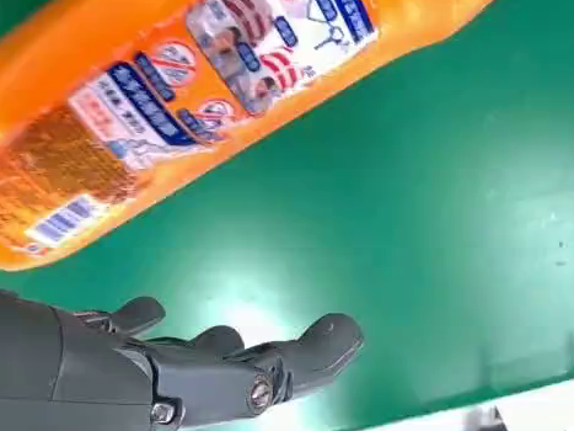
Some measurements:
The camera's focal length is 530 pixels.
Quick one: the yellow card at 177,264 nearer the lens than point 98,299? I can't tell, because I don't see any yellow card.
Can you see the bottle? yep
